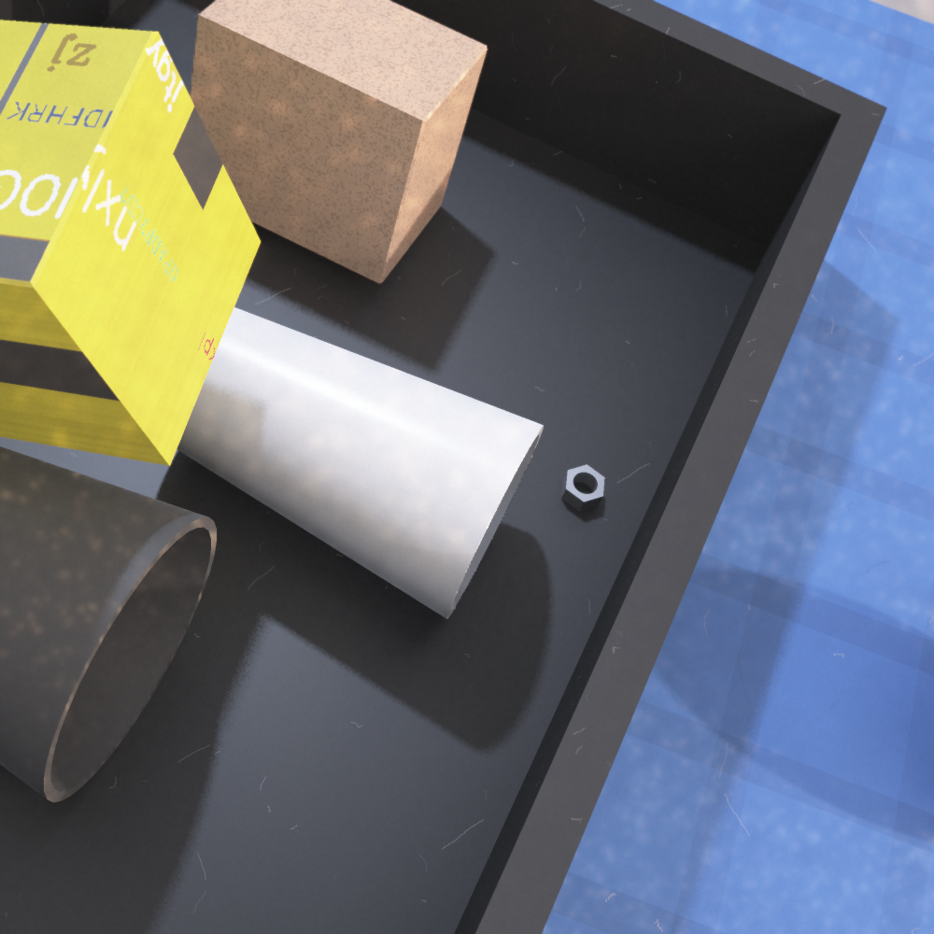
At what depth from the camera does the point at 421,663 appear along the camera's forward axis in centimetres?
41.7

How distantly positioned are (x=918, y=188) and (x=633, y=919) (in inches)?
13.29

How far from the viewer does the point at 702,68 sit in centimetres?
48.2

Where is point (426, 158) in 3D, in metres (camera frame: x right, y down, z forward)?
(-0.014, -0.103, 0.451)

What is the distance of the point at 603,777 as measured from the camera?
0.332 m

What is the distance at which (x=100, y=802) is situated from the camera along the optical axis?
378mm

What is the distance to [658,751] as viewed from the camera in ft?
1.374

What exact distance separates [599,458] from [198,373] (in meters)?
0.169

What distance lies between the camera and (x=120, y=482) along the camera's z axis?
0.430 meters

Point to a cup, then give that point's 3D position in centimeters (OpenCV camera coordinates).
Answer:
(360, 454), at (-3.0, -0.4, 38.4)

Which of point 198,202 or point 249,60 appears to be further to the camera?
point 249,60

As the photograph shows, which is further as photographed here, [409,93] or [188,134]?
[409,93]

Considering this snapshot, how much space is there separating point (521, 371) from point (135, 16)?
0.711 ft

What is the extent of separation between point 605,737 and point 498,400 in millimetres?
165

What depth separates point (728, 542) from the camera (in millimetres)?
463

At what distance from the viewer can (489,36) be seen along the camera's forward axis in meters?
0.512

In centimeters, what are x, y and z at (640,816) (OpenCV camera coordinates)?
(5.2, 10.5, 40.7)

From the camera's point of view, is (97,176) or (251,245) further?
(251,245)

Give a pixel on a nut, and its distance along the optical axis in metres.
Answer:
(587, 478), 0.458 metres
